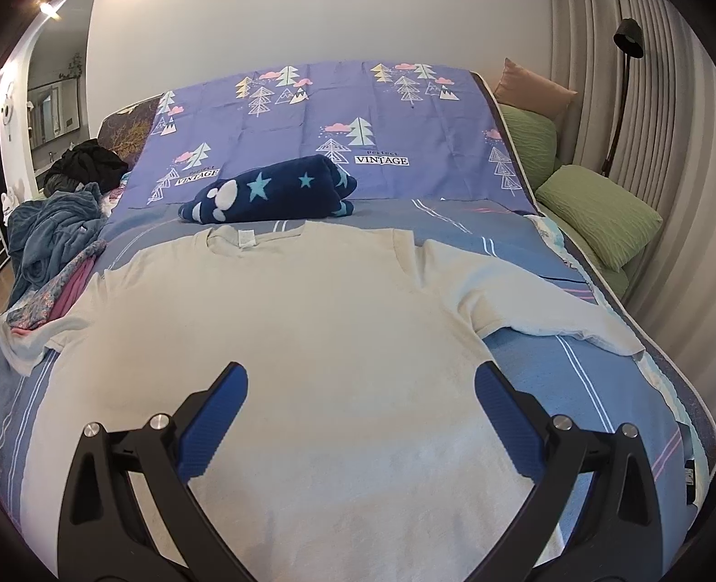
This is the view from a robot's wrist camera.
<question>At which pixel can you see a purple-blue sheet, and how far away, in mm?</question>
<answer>(314,113), 840 millimeters</answer>
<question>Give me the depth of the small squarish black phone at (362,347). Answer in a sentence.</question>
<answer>This photo doesn't show any small squarish black phone.</answer>
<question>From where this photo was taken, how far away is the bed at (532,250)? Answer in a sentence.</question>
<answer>The bed at (532,250) lies at roughly 439 millimeters from the camera.</answer>
